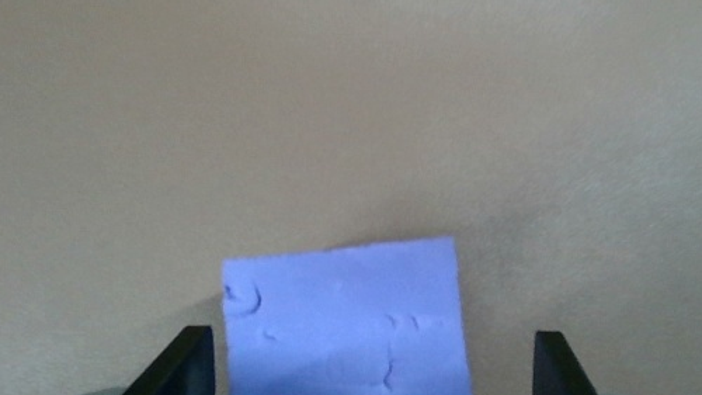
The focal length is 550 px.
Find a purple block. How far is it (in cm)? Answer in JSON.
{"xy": [350, 374], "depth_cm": 13.2}
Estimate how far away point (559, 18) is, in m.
0.234
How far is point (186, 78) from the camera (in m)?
0.212
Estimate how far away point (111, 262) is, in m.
0.190
